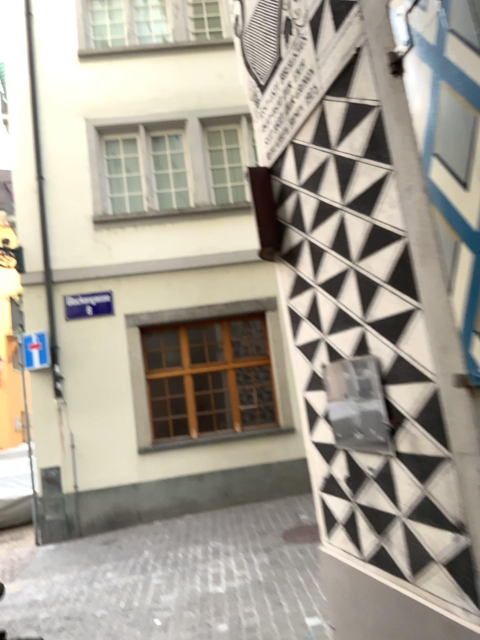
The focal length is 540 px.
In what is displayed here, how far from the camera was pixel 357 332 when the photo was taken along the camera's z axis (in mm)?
2379

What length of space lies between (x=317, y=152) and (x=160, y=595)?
12.9 ft

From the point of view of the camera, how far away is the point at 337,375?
2.59 metres

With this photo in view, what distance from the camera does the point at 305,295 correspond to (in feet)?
9.45

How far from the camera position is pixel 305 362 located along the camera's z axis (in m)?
2.99

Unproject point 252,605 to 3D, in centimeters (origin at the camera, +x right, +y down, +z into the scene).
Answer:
(9, 221, 416)

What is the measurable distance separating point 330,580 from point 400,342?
1.49 m

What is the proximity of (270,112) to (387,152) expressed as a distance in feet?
4.01

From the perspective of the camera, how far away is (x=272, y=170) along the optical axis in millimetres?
3113

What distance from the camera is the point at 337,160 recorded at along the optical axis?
7.89 ft

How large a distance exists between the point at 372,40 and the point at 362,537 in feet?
6.93

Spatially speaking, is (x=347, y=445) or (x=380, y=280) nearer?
(x=380, y=280)

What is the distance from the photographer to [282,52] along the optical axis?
2842 mm

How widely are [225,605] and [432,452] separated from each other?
3.02 metres

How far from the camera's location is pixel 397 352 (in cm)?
210

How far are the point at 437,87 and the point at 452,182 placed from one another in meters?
0.31

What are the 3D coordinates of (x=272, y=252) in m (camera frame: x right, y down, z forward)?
(0.18, -0.38, 3.11)

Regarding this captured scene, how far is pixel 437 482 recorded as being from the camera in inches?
76.0

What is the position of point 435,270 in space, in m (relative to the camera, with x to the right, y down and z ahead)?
(0.66, -0.16, 1.84)
